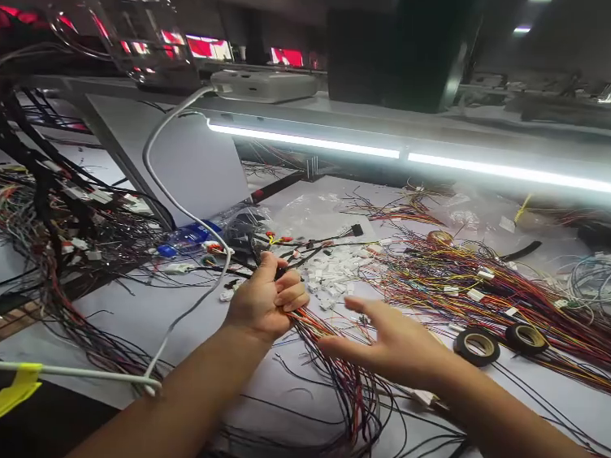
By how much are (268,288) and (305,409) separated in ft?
0.668

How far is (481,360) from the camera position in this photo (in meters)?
0.296

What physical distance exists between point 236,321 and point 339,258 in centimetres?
30.1

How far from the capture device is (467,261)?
44.9 centimetres

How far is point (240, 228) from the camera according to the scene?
543 mm

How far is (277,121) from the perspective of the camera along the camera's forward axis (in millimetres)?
342

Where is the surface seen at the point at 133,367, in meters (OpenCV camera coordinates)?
(-0.219, 0.245, 0.385)

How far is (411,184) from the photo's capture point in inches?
33.55

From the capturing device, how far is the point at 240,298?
29.2 centimetres

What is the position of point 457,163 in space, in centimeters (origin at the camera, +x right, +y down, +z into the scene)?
(17.2, -10.1, 27.1)

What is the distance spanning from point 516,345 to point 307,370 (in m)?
0.318

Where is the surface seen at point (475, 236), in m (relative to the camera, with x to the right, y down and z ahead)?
(0.392, 0.020, 0.524)

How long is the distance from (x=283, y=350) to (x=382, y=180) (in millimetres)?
773

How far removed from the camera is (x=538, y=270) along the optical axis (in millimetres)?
423

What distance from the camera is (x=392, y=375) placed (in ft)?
0.614

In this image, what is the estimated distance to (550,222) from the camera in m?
0.557
